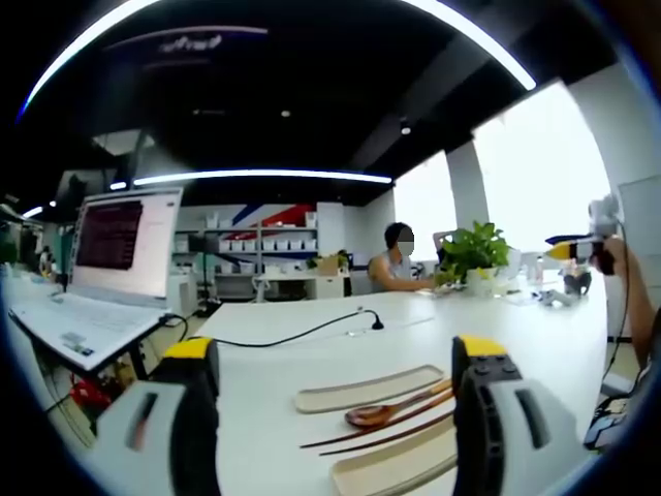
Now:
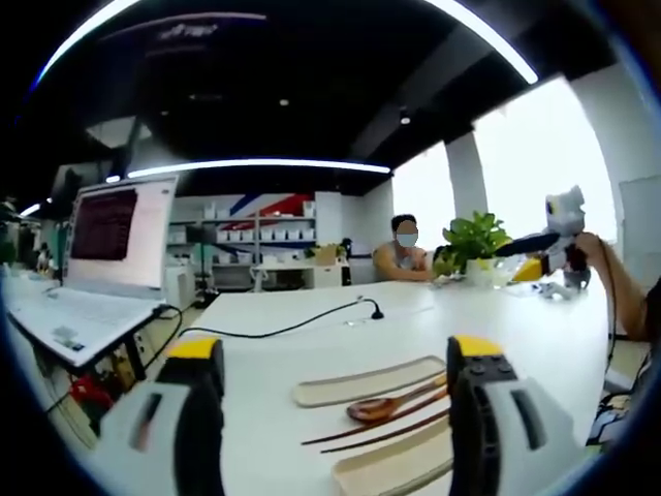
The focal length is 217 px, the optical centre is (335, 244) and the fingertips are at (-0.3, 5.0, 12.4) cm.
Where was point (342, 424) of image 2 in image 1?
[340, 429]
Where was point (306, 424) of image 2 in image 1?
[305, 429]
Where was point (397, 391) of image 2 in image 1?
[394, 398]
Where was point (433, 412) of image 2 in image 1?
[429, 418]
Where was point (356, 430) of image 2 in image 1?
[354, 435]
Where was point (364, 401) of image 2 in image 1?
[362, 408]
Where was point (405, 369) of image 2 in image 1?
[402, 378]
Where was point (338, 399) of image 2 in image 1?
[337, 406]
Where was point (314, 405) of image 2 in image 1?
[313, 411]
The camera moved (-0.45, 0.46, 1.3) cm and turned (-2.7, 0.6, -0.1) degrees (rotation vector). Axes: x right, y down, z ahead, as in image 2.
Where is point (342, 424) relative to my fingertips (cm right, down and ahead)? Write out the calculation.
Match in image 1: (340, 429)
Lens distortion: too large to triangulate
Depth by eye ≈ 18.3 cm
Right of the camera ≈ 0.8 cm
Down from the camera ≈ 20.4 cm
Offset = (right, down, depth) - fingertips = (0.8, 20.4, 18.3) - (-0.3, 5.0, 12.4) = (1.1, 15.4, 5.9) cm
Between the fingers? no
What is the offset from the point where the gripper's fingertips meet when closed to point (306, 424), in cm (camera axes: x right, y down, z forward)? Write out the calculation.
Match in image 1: (305, 429)
Lens distortion: too large to triangulate
Depth by eye ≈ 18.4 cm
Right of the camera ≈ -3.4 cm
Down from the camera ≈ 20.7 cm
Offset = (right, down, depth) - fingertips = (-3.4, 20.7, 18.4) - (-0.3, 5.0, 12.4) = (-3.1, 15.7, 6.0) cm
Between the fingers? no
